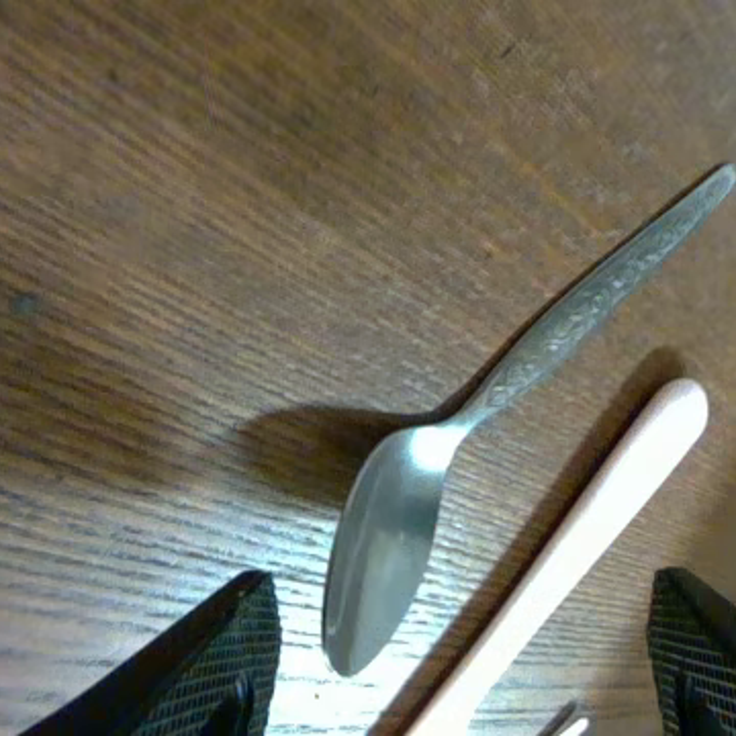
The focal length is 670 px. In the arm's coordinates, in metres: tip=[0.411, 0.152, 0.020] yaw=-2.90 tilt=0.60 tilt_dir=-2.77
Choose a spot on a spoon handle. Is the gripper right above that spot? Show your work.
Spoon handle: at (573, 317)
Spot straight below the gripper: (377, 513)
Offset right in the picture ≈ 0.051 m
Offset up in the picture ≈ 0.026 m
Picture right, in the arm's axes = (cos(yaw), sin(yaw)) = (cos(-2.90), sin(-2.90)) = (-0.971, -0.239)
Picture up, in the arm's axes = (-sin(yaw), cos(yaw)) = (0.239, -0.971)
Move = offset right × picture right + offset up × picture up = 0.051 × (-0.971, -0.239) + 0.026 × (0.239, -0.971) = (-0.043, -0.037) m
Target = tip + move = (0.411, 0.152) + (-0.043, -0.037) = (0.368, 0.115) m
Length of the move = √((-0.043)² + (-0.037)²) = 0.057 m
Lined up (within 0.02 m)? 0.057 ≥ 0.02, so no
